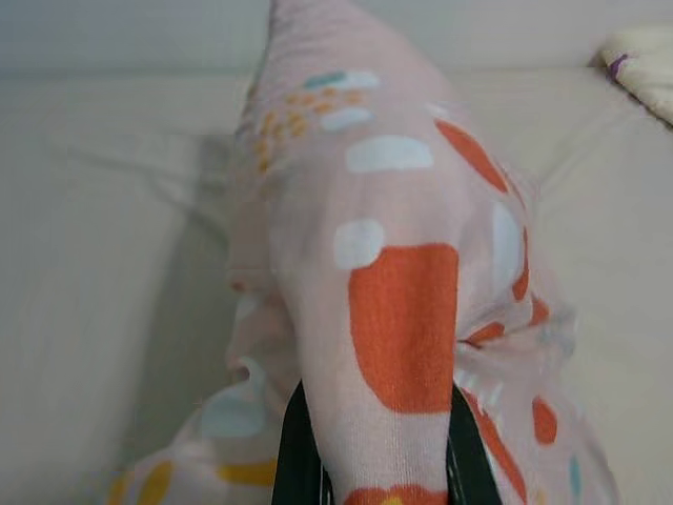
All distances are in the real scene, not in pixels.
| straight-line distance the point at (617,386) to the point at (209,458) | 48.4 cm |
| the point at (617,386) camera range | 45.4 cm |
| lens-to-point at (608,36) distance | 89.9 cm |
| the point at (209,458) depth | 10.9 cm |
| the point at (448,236) distance from lens | 8.4 cm |
| the point at (639,120) distance to camera | 81.9 cm |
| greater camera distance (the point at (98,341), the point at (565,466)) | the point at (98,341) |
